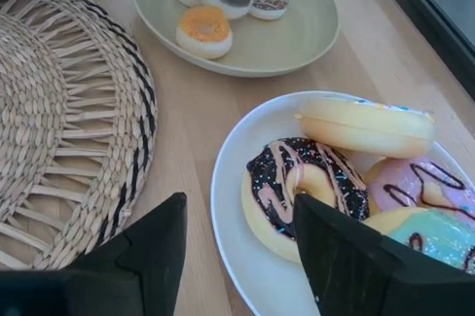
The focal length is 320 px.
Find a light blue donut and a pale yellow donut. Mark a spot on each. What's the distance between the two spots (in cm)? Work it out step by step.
Light blue donut: pixel (426, 242), depth ≈ 15.6 cm
Pale yellow donut: pixel (366, 125), depth ≈ 18.4 cm
Difference across the image ≈ 6.3 cm
Depth difference = 18.4 - 15.6 = 2.8 cm
Total distance = sqrt(difference across the image^2 + depth difference^2) = sqrt(6.3^2 + 2.8^2) = 6.9 cm
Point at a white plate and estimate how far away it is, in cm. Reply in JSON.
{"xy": [231, 154], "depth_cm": 21.6}
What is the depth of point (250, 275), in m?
0.184
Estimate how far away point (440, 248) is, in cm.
15.5
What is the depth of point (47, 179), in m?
0.203
